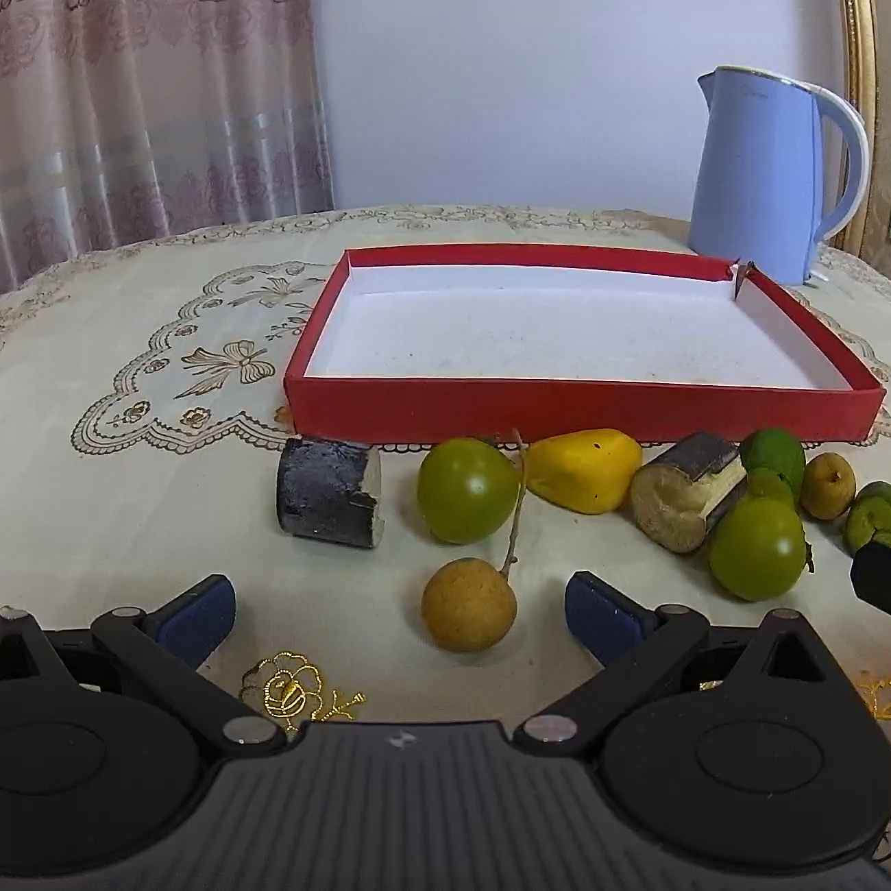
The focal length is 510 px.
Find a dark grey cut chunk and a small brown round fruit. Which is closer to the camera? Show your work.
Dark grey cut chunk: pixel (329, 492), depth ≈ 16.2 cm
Small brown round fruit: pixel (468, 604), depth ≈ 13.3 cm
Comparison: 13.3 < 16.2
Closer to the camera: small brown round fruit
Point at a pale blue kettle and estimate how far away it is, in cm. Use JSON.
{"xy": [763, 171], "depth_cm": 36.2}
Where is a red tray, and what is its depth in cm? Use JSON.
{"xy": [578, 411], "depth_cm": 20.1}
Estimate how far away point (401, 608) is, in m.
0.155
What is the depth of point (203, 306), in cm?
38.1
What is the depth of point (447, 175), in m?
1.157
